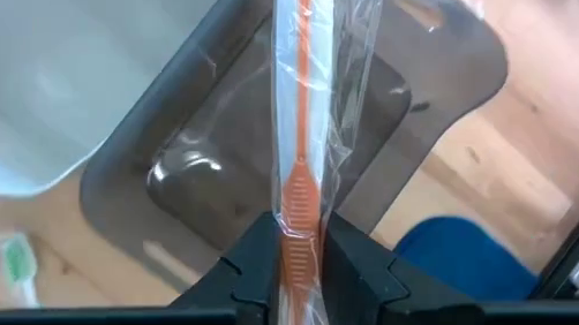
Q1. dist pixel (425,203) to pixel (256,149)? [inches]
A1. 5.0 in

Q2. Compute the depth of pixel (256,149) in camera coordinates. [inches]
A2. 10.1 in

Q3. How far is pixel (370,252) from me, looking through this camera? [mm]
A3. 79 mm

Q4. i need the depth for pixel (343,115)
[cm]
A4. 26.7 cm

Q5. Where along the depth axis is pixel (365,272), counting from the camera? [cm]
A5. 7.1 cm

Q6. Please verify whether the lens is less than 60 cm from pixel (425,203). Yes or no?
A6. Yes

